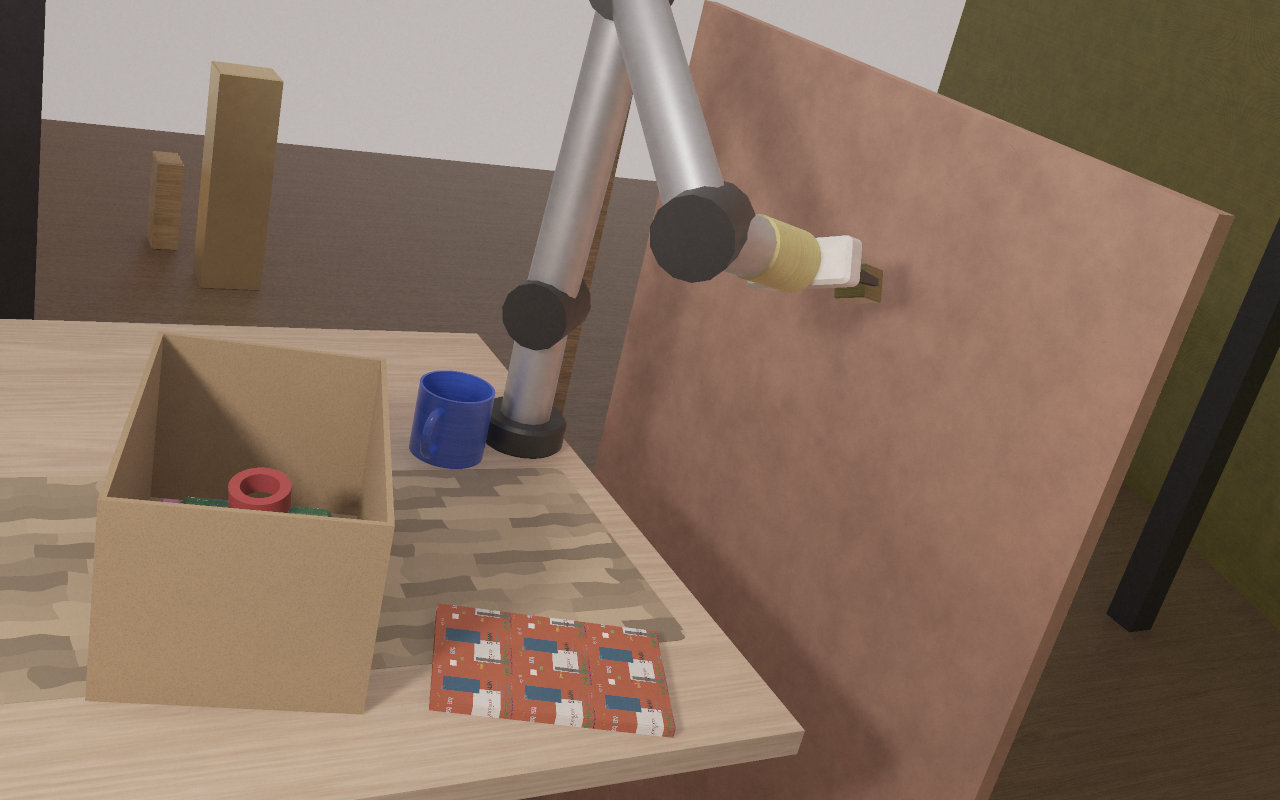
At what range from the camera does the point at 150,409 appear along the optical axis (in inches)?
42.72

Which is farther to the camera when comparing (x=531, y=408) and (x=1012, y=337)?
(x=531, y=408)

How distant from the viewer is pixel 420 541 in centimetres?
122.4

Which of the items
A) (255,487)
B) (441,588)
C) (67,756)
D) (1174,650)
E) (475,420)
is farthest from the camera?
(1174,650)

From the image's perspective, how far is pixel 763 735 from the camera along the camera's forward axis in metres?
1.069

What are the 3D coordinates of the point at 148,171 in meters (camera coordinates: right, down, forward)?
(-1.840, -0.855, 4.731)

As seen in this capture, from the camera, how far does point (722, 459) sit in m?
1.641

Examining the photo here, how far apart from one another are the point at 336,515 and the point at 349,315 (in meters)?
2.758

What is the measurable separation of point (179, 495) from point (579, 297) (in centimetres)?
47.1

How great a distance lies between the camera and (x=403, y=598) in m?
1.131

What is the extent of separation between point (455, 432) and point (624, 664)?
37.0 cm

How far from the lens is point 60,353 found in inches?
55.69

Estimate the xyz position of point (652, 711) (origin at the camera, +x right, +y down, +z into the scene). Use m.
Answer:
(0.010, 0.258, 1.047)

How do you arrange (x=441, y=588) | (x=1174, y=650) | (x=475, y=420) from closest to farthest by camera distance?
(x=441, y=588), (x=475, y=420), (x=1174, y=650)

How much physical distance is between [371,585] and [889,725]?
0.663 meters

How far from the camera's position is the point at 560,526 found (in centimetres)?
131.1

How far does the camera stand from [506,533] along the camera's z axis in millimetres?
1274

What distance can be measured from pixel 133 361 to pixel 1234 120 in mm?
3430

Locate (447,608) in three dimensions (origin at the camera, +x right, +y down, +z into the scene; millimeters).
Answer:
(-170, 184, 1116)

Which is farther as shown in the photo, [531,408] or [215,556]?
[531,408]

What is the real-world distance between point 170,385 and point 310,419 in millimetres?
127

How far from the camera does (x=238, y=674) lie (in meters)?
0.939
